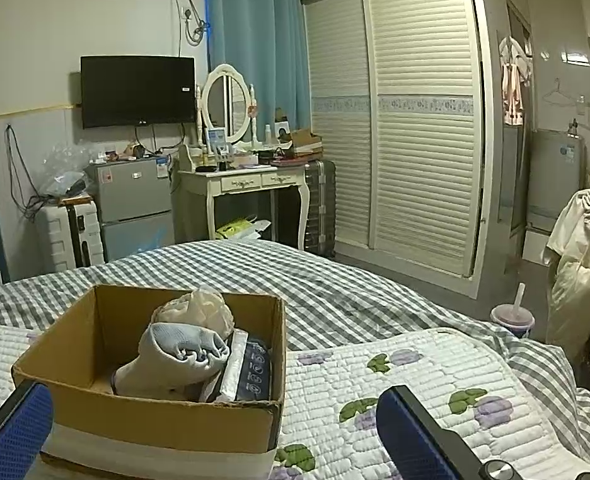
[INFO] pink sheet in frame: No
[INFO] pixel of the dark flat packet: <255, 374>
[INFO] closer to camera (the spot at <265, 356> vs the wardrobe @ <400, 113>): The spot at <265, 356>
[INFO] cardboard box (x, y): <154, 419>
